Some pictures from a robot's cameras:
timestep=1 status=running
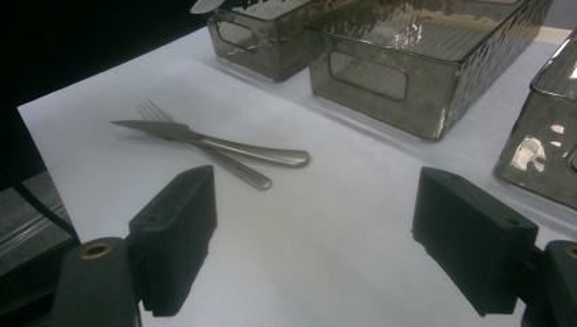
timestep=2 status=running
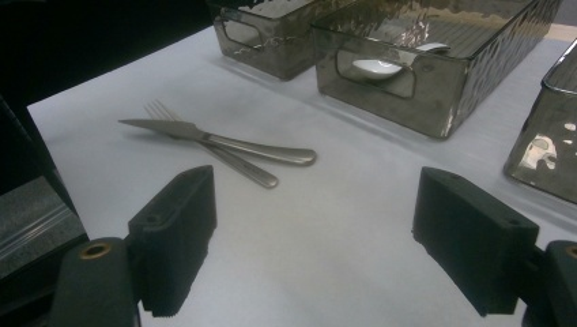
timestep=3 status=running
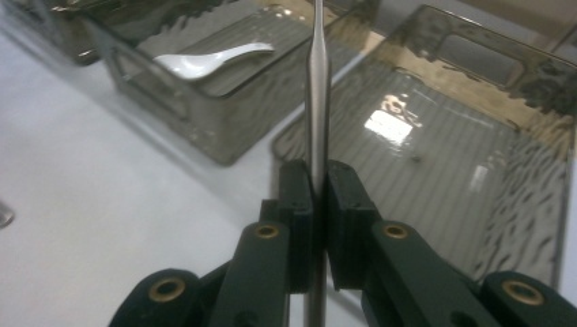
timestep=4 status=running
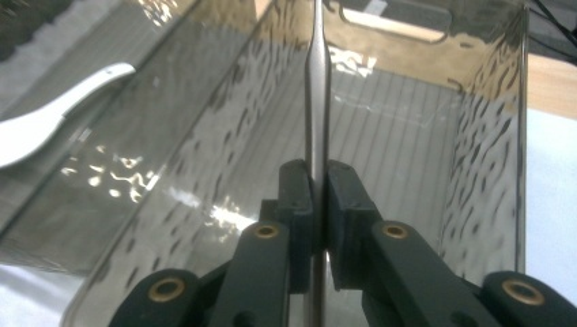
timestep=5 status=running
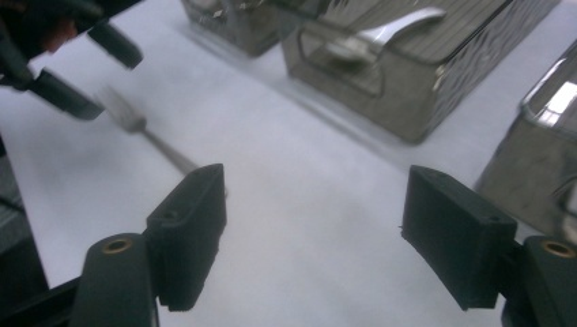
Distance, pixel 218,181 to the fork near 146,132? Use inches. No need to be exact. Around 9 inches.
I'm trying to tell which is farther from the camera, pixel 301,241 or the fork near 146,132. It would be the fork near 146,132.
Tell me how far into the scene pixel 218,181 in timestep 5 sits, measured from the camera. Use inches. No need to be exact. I'd say 4 inches.
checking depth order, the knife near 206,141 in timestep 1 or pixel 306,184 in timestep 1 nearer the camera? Going with pixel 306,184 in timestep 1.
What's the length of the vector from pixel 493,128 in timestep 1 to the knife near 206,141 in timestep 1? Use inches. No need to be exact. Roughly 10 inches in a straight line.
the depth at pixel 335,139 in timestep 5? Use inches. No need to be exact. Somewhere near 10 inches.
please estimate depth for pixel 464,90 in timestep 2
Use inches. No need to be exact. Depth: 9 inches.
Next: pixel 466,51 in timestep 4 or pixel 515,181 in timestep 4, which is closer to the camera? Pixel 515,181 in timestep 4 is closer.
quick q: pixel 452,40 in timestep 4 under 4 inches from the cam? No
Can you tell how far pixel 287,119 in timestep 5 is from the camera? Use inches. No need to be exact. The depth is 10 inches.
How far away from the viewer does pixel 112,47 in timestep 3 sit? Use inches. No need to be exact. Depth: 9 inches.
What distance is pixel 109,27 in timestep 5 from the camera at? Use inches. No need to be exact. I'd say 10 inches.
